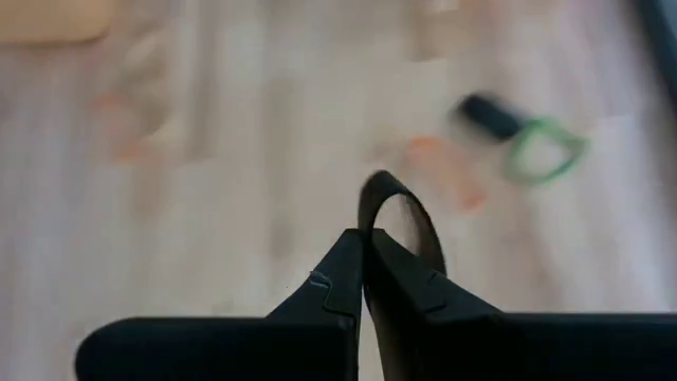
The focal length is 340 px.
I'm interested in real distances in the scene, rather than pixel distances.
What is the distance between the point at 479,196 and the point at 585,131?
0.111m

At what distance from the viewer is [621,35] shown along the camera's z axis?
314mm

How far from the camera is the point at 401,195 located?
296mm

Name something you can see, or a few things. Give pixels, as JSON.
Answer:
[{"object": "thin black rubber band", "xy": [403, 216]}]

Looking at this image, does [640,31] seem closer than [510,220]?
No

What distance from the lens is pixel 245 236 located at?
0.971 ft

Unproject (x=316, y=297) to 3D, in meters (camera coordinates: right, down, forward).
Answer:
(-0.004, 0.020, 0.063)

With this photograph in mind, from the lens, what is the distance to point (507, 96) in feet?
1.012

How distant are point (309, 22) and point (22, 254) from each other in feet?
1.141

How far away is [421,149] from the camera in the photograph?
302mm

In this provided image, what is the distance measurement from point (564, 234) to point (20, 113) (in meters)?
0.528

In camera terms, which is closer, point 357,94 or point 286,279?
point 286,279

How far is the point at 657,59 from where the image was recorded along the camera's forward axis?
304 millimetres

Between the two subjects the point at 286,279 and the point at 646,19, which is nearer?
the point at 286,279

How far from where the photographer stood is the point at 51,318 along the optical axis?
29.1 cm

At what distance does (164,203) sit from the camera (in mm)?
310

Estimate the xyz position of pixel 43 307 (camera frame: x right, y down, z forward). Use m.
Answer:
(-0.253, 0.102, 0.294)

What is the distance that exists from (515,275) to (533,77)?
0.180 metres
